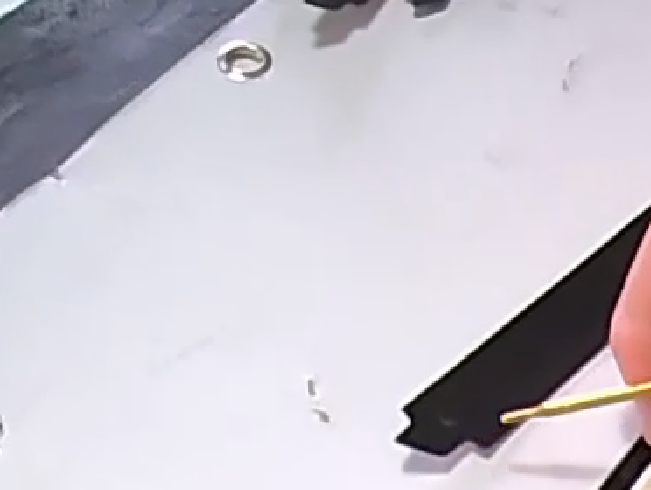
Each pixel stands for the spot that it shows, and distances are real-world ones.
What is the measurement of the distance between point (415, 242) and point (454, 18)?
97 mm

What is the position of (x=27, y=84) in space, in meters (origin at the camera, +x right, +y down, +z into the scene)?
(-0.090, -0.048, 0.310)

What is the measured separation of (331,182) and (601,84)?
0.089 metres

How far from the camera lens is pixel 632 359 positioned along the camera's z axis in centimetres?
20.7

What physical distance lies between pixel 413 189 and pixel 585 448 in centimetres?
8.4

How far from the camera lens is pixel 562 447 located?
22.3cm

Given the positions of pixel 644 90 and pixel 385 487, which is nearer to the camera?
pixel 385 487

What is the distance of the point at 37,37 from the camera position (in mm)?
326

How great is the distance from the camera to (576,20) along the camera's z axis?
32.6cm

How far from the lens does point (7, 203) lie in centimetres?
27.2

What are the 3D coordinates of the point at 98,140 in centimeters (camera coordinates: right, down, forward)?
(-6.4, -2.9, 28.9)

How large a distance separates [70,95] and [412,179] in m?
0.108

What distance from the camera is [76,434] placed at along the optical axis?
0.227m

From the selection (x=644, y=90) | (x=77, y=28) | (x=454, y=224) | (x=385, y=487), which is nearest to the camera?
(x=385, y=487)

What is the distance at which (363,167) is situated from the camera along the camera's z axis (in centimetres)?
28.1

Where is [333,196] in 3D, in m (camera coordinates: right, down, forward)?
(0.002, -0.013, 0.274)

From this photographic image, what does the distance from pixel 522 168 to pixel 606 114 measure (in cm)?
3.5

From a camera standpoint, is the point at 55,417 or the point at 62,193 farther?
the point at 62,193

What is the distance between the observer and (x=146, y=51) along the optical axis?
319mm

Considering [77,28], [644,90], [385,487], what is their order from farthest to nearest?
[77,28] → [644,90] → [385,487]

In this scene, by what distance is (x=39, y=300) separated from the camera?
25.2cm

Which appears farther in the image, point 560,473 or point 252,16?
point 252,16

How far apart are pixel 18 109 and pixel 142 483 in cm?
13.1
